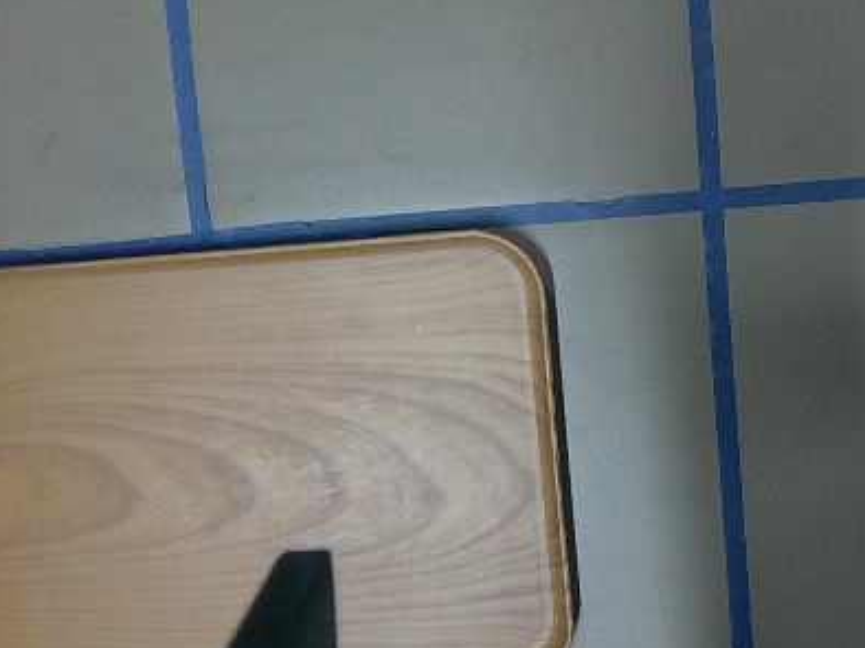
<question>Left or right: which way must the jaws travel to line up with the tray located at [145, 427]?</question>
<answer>Left</answer>
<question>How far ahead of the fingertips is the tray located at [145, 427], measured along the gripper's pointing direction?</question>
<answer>0.326 metres</answer>
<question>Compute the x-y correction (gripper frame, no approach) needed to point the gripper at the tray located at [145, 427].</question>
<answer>Left 0.213 metres, down 0.085 metres</answer>
